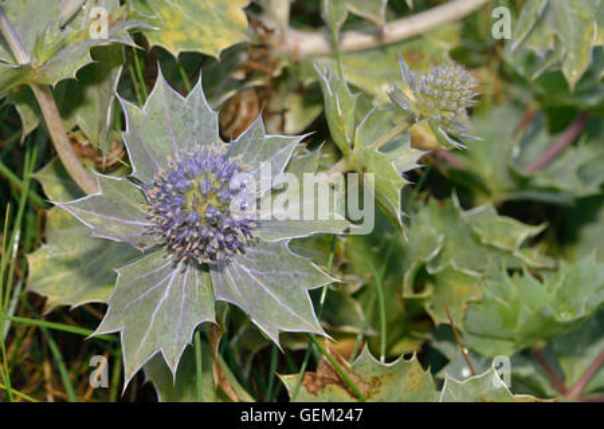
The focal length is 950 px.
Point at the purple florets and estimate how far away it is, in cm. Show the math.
Pixel: (199, 208)
Endpoints: (185, 154), (214, 262)
Size in pixels = √((214 − 185)² + (262 − 154)²) = 112 px
Physical size ≈ 2.3 cm
Depth = focal length × physical size / size in pixels = 950 × 2.3 / 112 = 19.5 cm
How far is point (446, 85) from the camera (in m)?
0.207
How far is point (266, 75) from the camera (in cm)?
25.5
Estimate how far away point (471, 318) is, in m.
0.243
